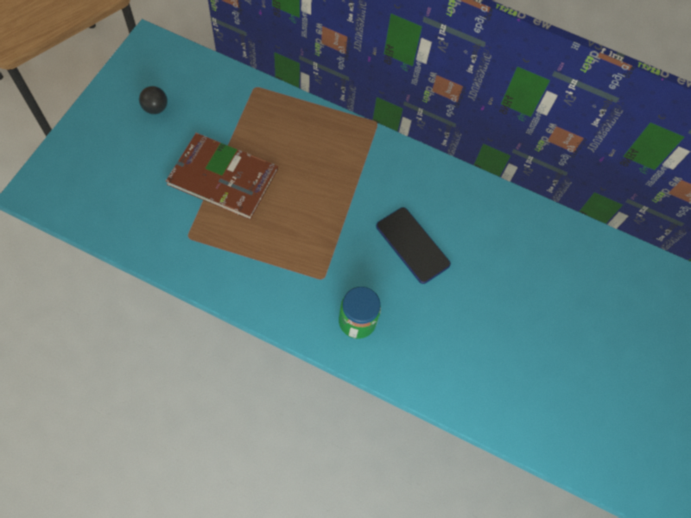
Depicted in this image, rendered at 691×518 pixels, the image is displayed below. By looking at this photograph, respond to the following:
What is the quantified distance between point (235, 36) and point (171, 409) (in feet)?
3.528

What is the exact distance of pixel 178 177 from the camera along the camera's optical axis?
1.365m

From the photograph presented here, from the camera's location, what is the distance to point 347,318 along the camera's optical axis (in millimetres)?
1200

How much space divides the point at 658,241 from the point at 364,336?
3.158 ft

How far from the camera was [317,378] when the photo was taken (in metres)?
2.108

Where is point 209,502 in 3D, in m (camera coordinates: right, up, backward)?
(-0.380, -0.681, -1.947)

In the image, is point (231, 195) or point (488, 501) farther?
point (488, 501)

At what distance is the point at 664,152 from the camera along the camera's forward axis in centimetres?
152.9

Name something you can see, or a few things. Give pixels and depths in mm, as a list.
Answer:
- ball (153,100): 1391 mm
- jar (359,312): 1192 mm
- book (222,175): 1373 mm
- phone (413,245): 1346 mm

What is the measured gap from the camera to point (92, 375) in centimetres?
206.9

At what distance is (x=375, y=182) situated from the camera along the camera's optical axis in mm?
1406

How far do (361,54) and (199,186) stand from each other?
1.968 ft

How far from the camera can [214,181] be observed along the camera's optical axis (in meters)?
1.366

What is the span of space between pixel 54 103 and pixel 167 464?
1323mm

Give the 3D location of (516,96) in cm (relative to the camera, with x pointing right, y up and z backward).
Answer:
(39.1, 37.1, -159.0)

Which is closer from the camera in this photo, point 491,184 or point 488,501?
point 491,184

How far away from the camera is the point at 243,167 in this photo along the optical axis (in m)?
1.383

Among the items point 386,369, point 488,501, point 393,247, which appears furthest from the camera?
point 488,501
